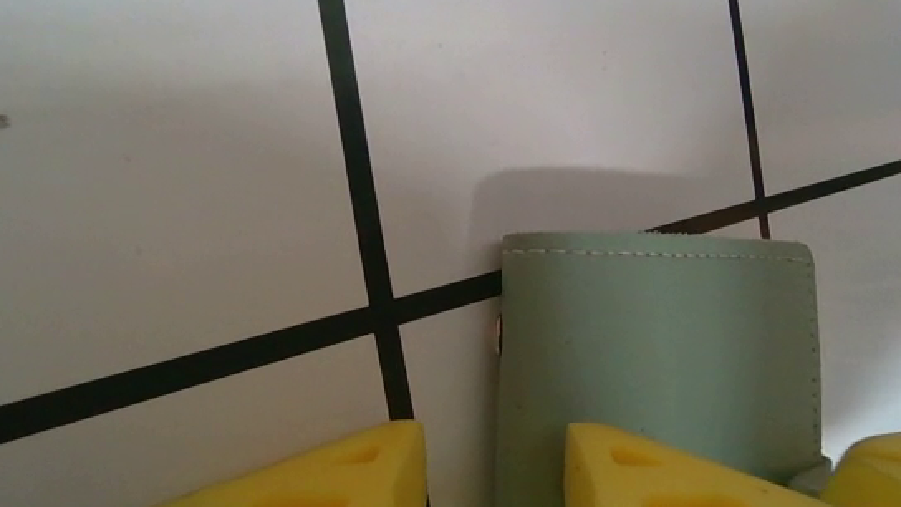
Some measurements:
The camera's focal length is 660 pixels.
Verify: TCP axis passes within 1.8 centimetres of the sage-green wallet near column 673, row 338. (Y/N)
N
how far do I still have to push forward to be even with the sage-green wallet near column 673, row 338
(in centimeters) No need to be exact. Digits only.
2
